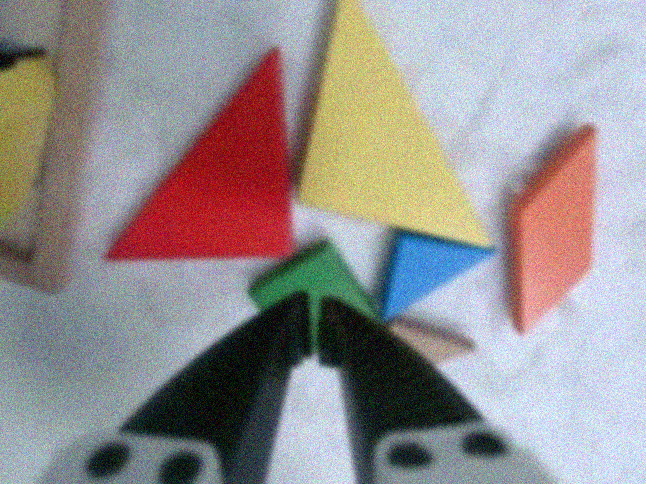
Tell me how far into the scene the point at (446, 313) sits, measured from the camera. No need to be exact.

The point at (446, 313) sits about 18 centimeters away.

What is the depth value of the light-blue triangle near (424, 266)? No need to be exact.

It's about 16 centimeters away.

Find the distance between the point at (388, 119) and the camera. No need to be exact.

Somewhere near 14 centimeters.

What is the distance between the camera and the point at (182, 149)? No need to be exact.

16 centimeters, roughly.

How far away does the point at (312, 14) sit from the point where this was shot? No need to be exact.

Its depth is about 14 centimeters.

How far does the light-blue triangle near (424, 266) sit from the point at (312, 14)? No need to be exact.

I'd say 9 centimeters.

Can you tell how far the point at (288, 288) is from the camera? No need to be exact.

Its depth is about 16 centimeters.

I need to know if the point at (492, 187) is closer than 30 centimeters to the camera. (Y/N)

Y

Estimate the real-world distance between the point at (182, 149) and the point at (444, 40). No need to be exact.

That's roughly 9 centimeters.

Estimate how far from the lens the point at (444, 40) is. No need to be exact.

Roughly 14 centimeters from the viewpoint.

